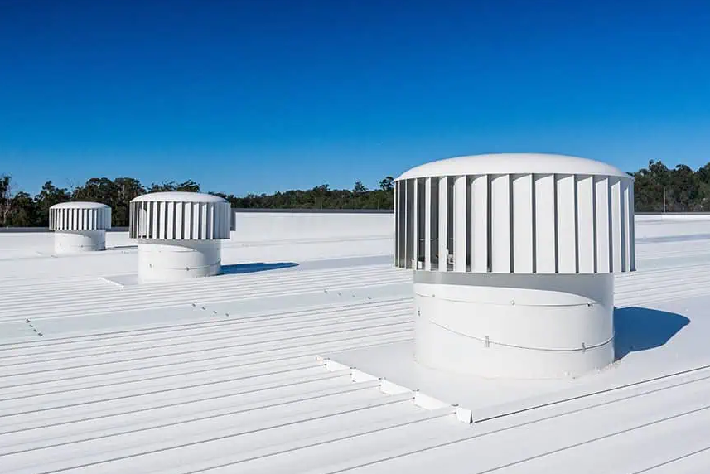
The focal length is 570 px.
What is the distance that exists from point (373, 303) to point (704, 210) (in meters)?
29.9

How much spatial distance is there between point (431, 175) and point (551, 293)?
0.90m

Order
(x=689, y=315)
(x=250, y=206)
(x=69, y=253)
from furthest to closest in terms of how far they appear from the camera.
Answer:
(x=250, y=206)
(x=69, y=253)
(x=689, y=315)

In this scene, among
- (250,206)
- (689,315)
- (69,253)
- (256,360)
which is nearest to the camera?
(256,360)

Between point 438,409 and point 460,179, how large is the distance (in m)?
1.19

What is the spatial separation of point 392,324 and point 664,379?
6.97 feet

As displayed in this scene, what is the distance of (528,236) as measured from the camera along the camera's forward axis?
2908 millimetres

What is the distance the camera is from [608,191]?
3.02 meters

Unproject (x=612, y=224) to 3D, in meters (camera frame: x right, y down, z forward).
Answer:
(1.37, -0.06, 3.04)

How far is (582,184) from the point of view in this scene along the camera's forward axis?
297 centimetres

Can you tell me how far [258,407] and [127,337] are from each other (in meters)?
1.95

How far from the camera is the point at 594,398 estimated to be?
2807 mm

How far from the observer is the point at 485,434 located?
2.42m

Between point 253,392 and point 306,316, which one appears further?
point 306,316

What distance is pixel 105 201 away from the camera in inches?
1366

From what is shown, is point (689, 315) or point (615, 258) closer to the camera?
point (615, 258)

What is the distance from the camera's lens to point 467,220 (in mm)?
3028

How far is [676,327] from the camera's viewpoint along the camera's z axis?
435 cm

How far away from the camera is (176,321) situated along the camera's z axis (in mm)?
4854

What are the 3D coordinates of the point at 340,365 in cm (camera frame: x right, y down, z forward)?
(-9, 77, 345)

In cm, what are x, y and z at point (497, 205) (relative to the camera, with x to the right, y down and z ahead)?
(74, -17, 298)

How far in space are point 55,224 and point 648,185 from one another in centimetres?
4771

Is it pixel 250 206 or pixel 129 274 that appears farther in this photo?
pixel 250 206
